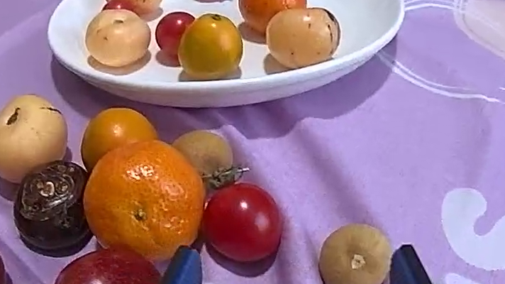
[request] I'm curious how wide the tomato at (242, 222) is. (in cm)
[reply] From the image, the width of the tomato at (242, 222) is estimated at 3.1 centimeters.
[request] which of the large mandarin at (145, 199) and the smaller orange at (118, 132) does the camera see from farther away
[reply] Of the large mandarin at (145, 199) and the smaller orange at (118, 132), the more remote from the camera is the smaller orange.
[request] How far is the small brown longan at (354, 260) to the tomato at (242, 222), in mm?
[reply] The direct distance between the small brown longan at (354, 260) and the tomato at (242, 222) works out to 44 millimeters.
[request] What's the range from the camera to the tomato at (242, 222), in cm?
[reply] From where the picture was taken, the tomato at (242, 222) is about 16.1 centimeters away.
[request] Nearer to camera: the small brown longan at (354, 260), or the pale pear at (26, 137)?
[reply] Comparing the small brown longan at (354, 260) with the pale pear at (26, 137), the nearer to the camera is the small brown longan.
